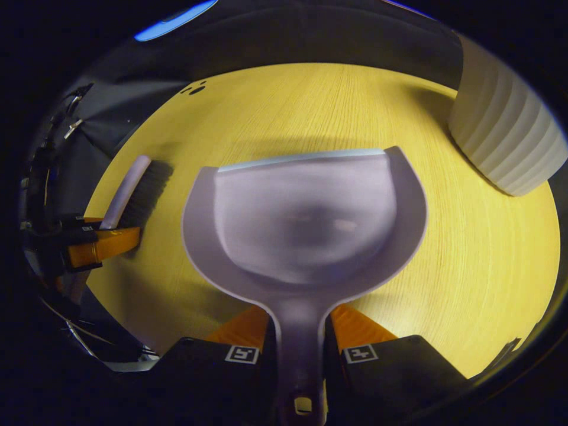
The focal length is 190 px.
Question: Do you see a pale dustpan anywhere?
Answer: Yes.

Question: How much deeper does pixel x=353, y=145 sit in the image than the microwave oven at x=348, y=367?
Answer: I can't tell, because I don't see any microwave oven.

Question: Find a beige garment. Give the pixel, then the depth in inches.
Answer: I can't see the beige garment here.

